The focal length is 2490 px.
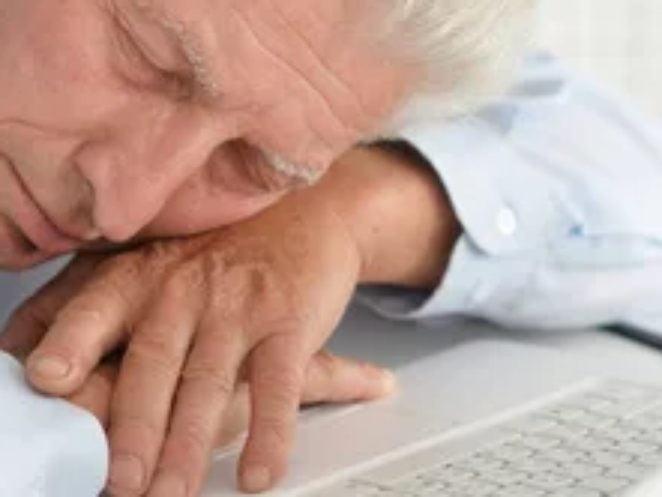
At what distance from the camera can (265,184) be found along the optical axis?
141 centimetres

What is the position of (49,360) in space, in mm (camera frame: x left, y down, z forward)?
(146, 59, 1292)

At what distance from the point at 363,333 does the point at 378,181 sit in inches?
4.7

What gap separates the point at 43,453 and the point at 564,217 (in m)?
0.54

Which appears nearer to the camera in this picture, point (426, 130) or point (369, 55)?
point (369, 55)

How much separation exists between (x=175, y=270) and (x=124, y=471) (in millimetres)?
192

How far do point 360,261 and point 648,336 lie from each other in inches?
9.0

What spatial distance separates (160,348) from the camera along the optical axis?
4.42 ft

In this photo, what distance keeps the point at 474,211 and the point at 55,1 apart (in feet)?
1.30

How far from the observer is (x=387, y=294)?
1641mm

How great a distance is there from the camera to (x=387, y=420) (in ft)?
4.67

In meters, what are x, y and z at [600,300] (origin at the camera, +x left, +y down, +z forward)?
(-0.18, 0.03, 1.65)

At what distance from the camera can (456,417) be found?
4.71ft

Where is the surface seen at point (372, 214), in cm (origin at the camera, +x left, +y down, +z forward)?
(-3, -2, 155)

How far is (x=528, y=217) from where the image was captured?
1624mm

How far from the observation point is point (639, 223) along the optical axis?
5.44 feet

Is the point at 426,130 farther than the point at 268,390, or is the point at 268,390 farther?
the point at 426,130

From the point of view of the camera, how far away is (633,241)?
1.65m

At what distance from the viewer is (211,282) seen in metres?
1.42

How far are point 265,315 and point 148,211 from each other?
0.11 m

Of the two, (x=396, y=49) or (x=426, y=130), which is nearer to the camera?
(x=396, y=49)
